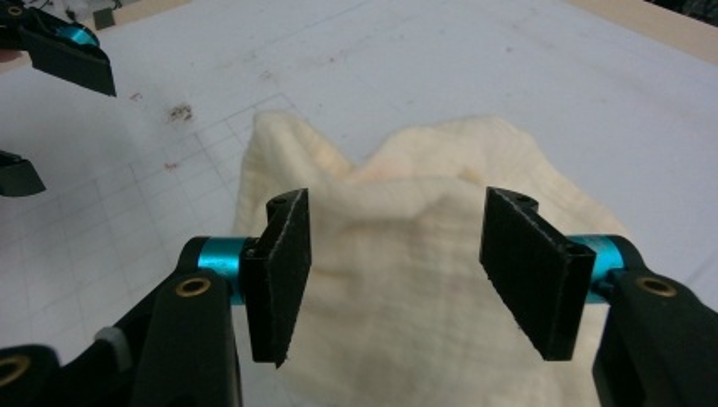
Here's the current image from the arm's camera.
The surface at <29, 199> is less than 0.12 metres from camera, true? No.
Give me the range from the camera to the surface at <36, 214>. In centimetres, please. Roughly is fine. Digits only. 23
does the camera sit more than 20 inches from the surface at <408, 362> No.
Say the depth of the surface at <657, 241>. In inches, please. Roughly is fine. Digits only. 7
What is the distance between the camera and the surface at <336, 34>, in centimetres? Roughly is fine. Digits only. 33
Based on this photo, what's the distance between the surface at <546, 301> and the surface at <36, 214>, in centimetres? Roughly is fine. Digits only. 29
